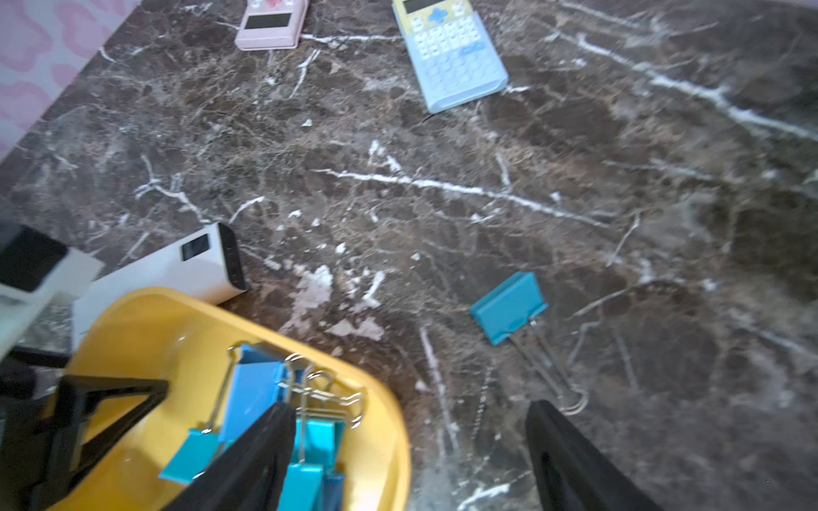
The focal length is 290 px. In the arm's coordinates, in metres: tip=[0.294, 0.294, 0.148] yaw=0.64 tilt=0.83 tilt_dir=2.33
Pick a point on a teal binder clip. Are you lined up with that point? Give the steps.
Teal binder clip: at (509, 309)
Going straight down, the gripper lands at: (430, 392)
Error right in the image ≈ 0.062 m
Error up in the image ≈ 0.056 m
Image right, in the arm's axes = (cos(yaw), sin(yaw)) = (cos(0.64), sin(0.64)) = (0.802, 0.597)
Image up, in the arm's axes = (-sin(yaw), cos(yaw)) = (-0.597, 0.802)
Move = error right × image right + error up × image up = 0.062 × (0.802, 0.597) + 0.056 × (-0.597, 0.802) = (0.016, 0.082) m
Target = tip + move = (0.294, 0.294) + (0.016, 0.082) = (0.310, 0.376) m
Length of the move = √(0.016² + 0.082²) = 0.084 m
Lined up (within 0.02 m)? 0.084 ≥ 0.02, so no
